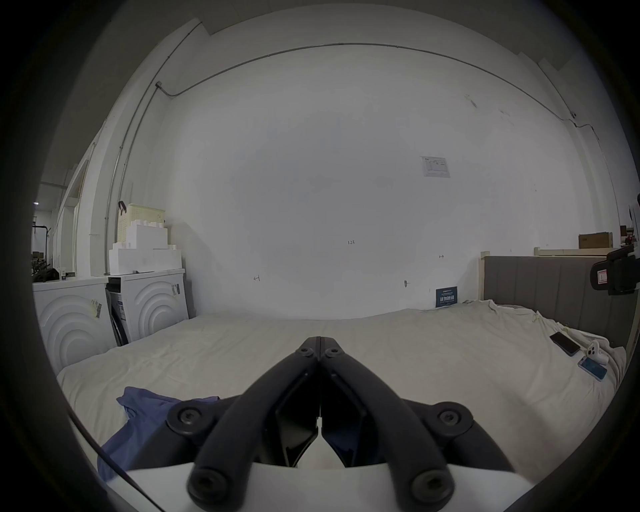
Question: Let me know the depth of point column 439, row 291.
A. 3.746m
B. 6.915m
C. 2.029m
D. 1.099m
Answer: D. 1.099m

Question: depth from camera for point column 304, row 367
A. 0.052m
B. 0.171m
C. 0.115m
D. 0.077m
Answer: D. 0.077m

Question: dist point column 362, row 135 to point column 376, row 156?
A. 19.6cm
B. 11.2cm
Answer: A. 19.6cm

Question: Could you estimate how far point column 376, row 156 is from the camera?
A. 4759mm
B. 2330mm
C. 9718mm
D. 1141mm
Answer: D. 1141mm

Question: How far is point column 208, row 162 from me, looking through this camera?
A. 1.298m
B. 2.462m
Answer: A. 1.298m

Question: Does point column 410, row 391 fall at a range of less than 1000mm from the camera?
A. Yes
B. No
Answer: A. Yes

